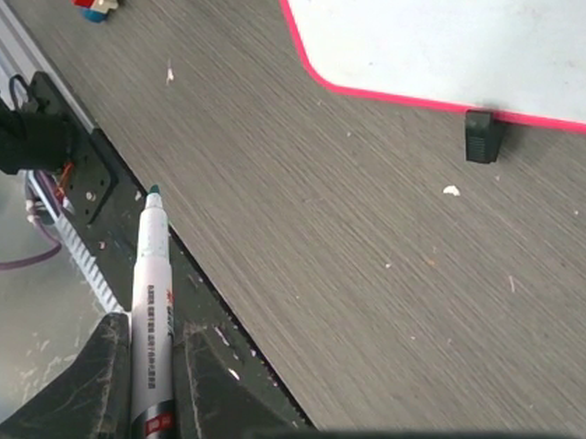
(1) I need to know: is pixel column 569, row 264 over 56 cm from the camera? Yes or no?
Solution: No
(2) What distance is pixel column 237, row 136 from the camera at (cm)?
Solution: 50.2
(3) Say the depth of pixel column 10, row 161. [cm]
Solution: 56.1
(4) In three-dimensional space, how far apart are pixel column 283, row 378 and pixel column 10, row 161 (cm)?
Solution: 33.7
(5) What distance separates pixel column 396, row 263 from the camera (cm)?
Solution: 42.0
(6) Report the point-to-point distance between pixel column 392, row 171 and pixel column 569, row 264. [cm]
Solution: 11.8
